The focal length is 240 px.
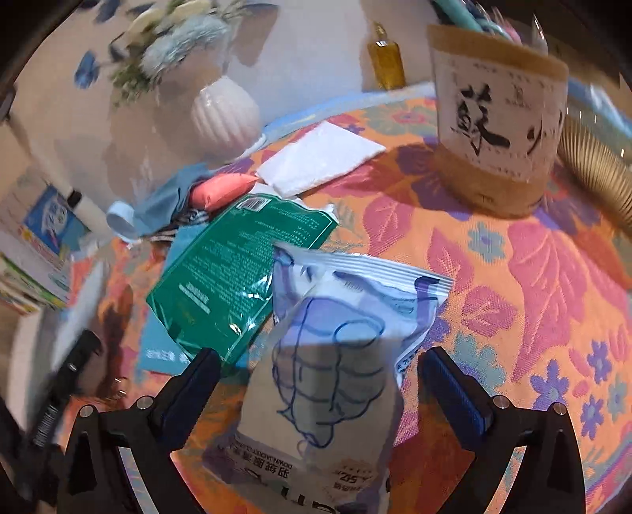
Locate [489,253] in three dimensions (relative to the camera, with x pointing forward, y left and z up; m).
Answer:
(0.121, -0.104, 0.016)

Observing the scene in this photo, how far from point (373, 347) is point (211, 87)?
12.57 inches

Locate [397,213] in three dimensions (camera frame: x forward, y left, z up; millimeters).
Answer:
(157, -54, 46)

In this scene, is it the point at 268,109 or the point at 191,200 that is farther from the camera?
the point at 268,109

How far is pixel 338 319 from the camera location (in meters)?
0.102

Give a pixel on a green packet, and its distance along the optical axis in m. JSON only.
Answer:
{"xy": [236, 272], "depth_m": 0.148}

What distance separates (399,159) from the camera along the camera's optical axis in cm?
18.7

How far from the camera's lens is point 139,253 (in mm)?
257

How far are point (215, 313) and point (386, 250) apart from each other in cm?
11.1

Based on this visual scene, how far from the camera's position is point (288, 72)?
0.286 m

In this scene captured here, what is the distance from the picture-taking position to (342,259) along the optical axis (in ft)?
0.381

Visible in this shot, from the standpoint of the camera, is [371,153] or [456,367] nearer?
[456,367]

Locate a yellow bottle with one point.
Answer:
[385,59]

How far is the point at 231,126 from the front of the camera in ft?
0.796

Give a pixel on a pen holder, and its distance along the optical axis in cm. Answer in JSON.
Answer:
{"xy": [498, 118], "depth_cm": 7.8}

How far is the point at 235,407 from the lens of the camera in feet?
0.405

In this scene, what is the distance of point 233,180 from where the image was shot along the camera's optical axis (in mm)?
208

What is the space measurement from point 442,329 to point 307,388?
0.243ft

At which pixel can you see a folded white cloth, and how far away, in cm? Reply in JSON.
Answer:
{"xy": [320, 158], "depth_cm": 20.7}

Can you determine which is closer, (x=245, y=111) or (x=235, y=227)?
(x=235, y=227)

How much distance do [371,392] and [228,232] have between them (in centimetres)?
14.2
